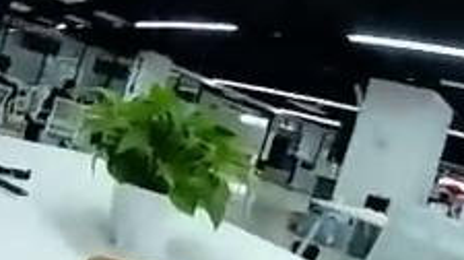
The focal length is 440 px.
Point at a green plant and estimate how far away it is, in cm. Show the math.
Location: (163, 147)
Edge pixels: (142, 187), (189, 104)
Apparent span = √((189 − 142)² + (187 − 104)²) = 95 px
Actual span ≈ 18.2 cm
Depth = focal length × actual span ÷ apparent span = 440 × 18.2 ÷ 95 = 84.3 cm
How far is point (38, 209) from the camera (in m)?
0.820
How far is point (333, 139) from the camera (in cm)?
541.7
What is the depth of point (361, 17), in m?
3.838
